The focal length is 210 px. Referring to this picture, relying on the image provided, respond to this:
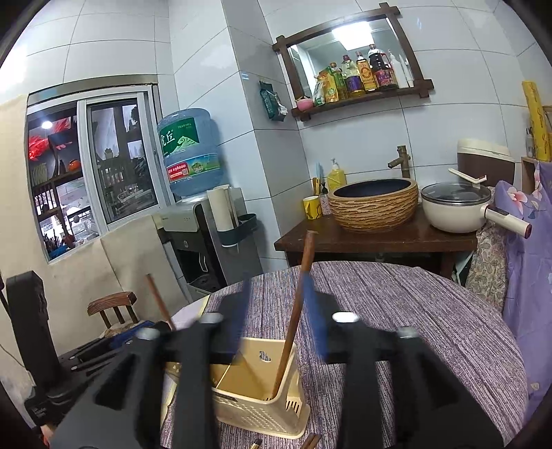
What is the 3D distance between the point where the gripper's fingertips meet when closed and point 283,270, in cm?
51.2

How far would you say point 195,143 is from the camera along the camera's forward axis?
0.803m

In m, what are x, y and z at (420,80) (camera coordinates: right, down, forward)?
(0.668, -0.661, 0.643)

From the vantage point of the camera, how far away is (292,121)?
1.087 metres

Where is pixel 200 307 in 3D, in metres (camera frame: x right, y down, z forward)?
(-0.205, 0.229, 0.520)

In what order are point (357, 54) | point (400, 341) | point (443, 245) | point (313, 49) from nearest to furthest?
point (400, 341)
point (443, 245)
point (357, 54)
point (313, 49)

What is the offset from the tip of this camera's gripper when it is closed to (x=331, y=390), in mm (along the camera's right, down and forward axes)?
(80, 211, 106)

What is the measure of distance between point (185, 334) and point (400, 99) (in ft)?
3.779

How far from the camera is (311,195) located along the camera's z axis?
1193mm

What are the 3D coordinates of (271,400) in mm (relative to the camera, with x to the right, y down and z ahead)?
(-4, 136, 121)

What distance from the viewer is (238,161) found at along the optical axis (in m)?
0.934

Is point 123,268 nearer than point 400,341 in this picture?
No

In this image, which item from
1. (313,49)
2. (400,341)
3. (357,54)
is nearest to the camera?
(400,341)

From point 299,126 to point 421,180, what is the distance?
73.1 centimetres

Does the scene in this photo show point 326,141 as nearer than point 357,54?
No

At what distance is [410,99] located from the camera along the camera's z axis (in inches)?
29.44

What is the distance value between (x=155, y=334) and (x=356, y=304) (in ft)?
1.407

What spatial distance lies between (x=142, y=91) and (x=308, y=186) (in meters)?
1.117

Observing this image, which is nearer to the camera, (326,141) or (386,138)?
(386,138)

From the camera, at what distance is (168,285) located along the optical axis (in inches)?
38.26

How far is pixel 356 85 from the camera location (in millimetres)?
796

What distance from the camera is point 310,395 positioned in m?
0.234

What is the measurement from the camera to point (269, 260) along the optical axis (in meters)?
1.047

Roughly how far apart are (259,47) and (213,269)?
117.3 centimetres

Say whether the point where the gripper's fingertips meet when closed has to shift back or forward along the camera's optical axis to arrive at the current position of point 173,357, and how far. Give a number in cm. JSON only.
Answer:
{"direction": "back", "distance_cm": 6.9}

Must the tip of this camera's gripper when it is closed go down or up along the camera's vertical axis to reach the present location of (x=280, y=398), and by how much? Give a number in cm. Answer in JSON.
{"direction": "down", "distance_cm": 10.1}

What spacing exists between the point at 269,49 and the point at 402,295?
1333mm
